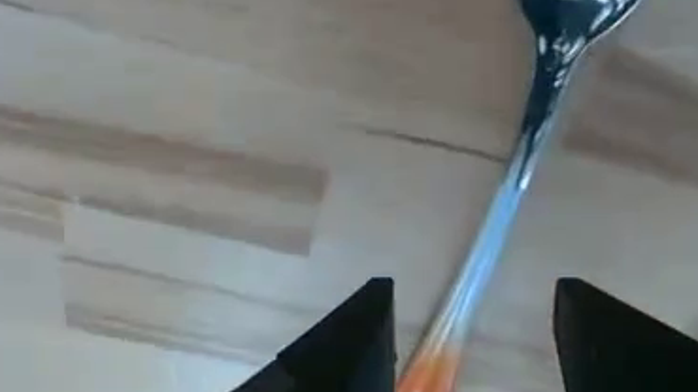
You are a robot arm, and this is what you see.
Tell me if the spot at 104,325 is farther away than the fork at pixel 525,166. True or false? true
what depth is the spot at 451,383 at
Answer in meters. 0.172 meters
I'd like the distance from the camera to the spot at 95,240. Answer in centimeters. 15.8 centimeters
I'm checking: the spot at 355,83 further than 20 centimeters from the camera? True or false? false
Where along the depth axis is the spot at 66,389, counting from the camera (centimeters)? 20.0 centimeters
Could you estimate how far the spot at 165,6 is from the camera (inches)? 4.6 inches
